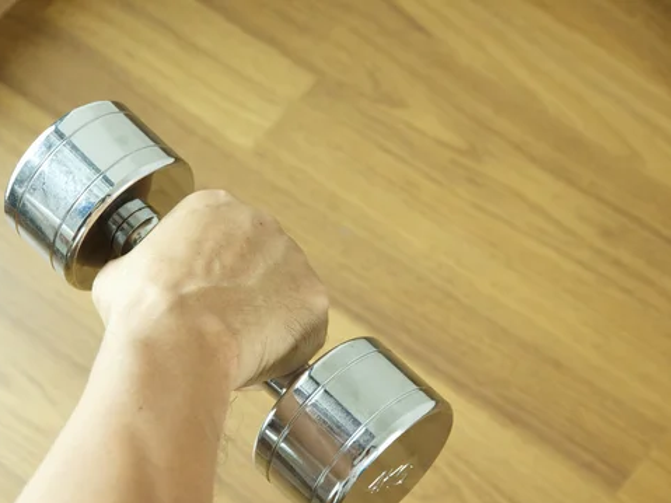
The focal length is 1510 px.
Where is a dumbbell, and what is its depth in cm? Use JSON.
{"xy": [315, 408], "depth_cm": 59.4}
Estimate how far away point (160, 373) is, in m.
0.560
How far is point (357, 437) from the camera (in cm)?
58.9
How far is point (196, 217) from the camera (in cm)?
59.9
